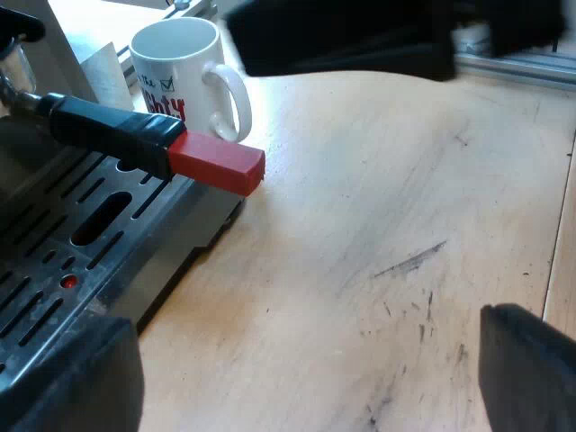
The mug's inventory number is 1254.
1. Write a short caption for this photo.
A white mug and a red-tipped black handle beside a slotted metal tray on a scratched wooden counter.
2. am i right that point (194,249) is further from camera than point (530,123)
No
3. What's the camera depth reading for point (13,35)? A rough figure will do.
Around 30 cm
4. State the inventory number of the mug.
The mug's inventory number is 1254.
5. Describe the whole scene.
A worn, light wooden surface with dark scratches fills most of the view, and dark gripper parts show at the edges. On the left is a metal machine with a slotted tray, and a black handle with a red end sticks out above it. A white mug with dark and red lettering stands behind the handle.
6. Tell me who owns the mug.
The photo can't tell me who owns the mug.
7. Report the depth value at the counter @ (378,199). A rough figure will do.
Around 46 cm
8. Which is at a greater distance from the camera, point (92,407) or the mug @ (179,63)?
The mug @ (179,63)
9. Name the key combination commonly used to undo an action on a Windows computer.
Ctrl+Z
